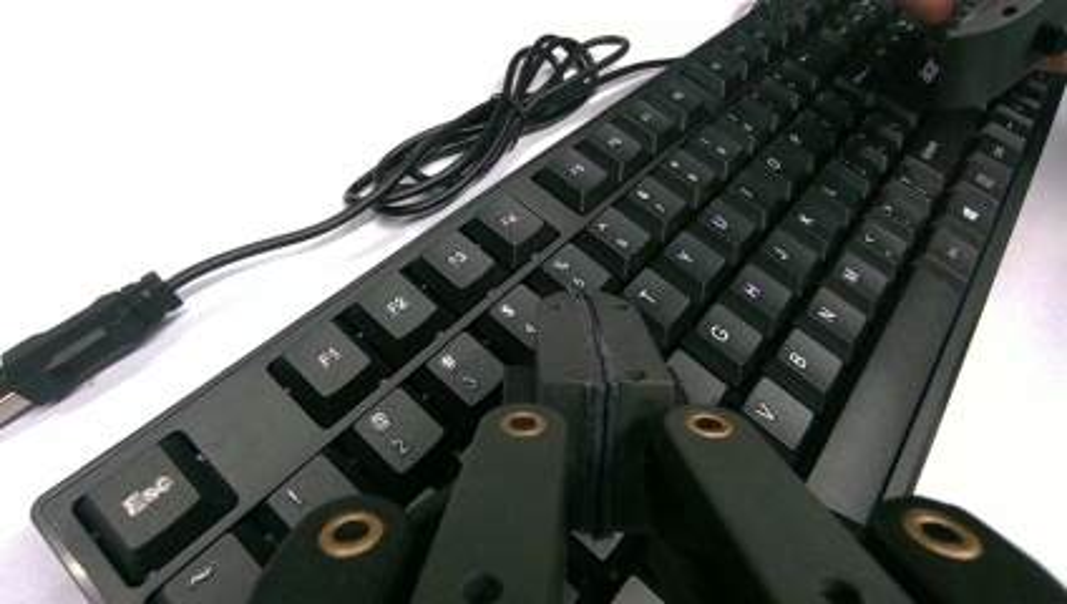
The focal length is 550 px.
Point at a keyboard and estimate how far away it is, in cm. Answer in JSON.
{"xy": [786, 207], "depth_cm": 16.8}
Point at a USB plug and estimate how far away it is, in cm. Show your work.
Pixel: (61, 356)
Edge pixels: (65, 320), (94, 370)
Apparent span = sqrt((94 - 65)**2 + (370 - 320)**2) = 58 px
Real span ~ 1.3 cm
Depth = focal length * real span / apparent span = 550 * 1.3 / 58 = 12.3 cm
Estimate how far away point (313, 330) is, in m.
0.117
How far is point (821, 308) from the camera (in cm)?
14.3
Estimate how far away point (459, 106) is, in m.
0.197
